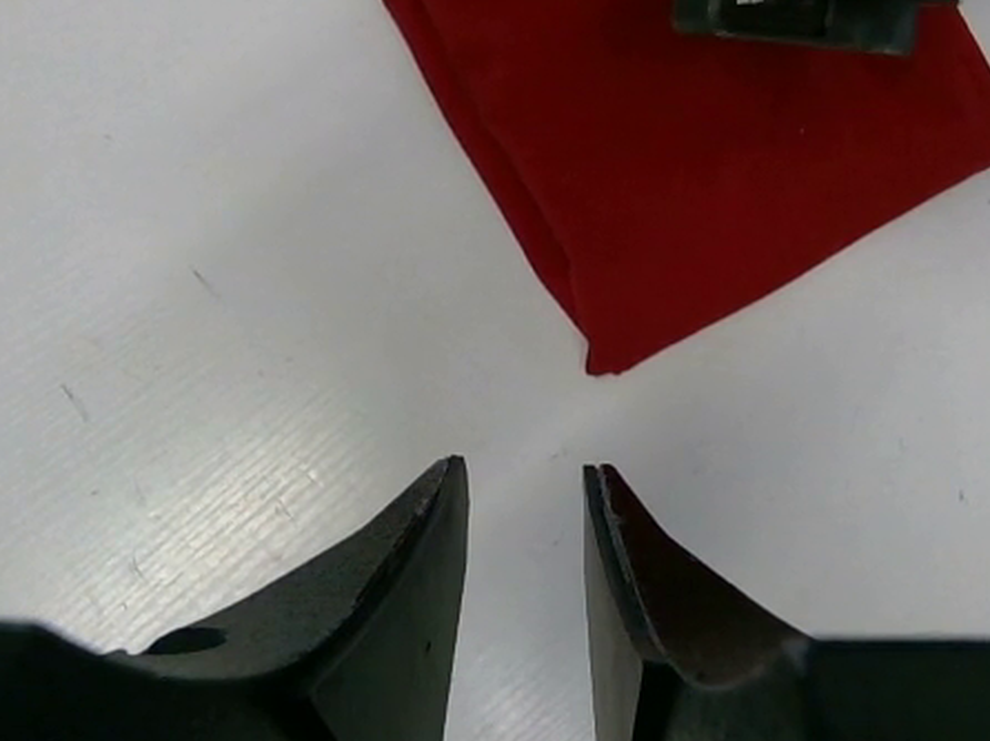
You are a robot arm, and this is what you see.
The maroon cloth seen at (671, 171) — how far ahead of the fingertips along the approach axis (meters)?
0.21 m.
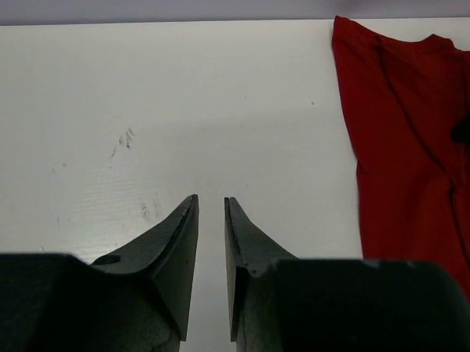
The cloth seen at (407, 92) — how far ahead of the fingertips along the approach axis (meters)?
0.27 m.
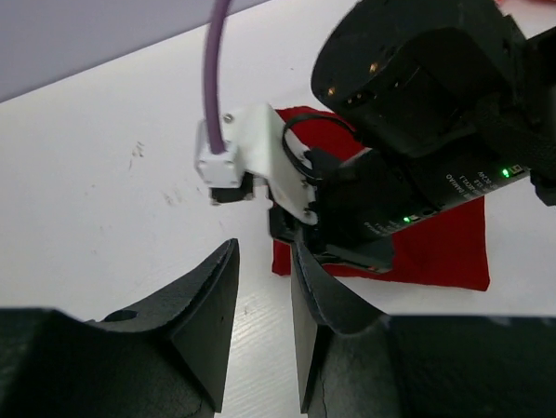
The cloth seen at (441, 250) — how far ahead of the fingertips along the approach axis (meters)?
0.14 m.
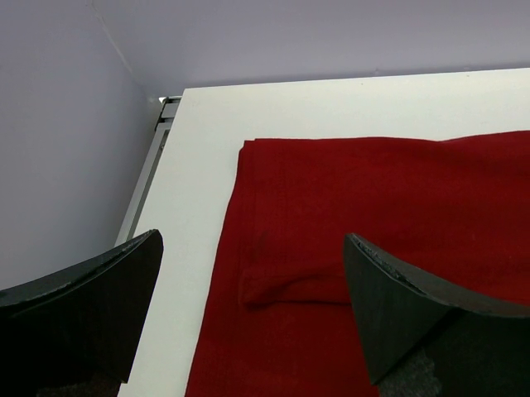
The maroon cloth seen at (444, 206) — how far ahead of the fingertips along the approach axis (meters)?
0.06 m.
